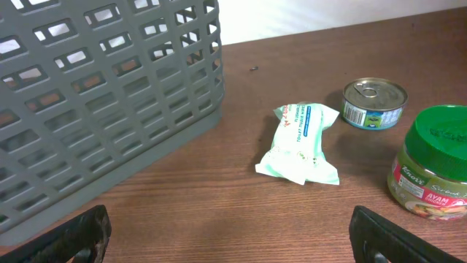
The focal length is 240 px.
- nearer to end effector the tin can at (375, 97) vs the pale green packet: the pale green packet
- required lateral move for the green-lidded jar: right
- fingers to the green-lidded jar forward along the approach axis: 8.2 cm
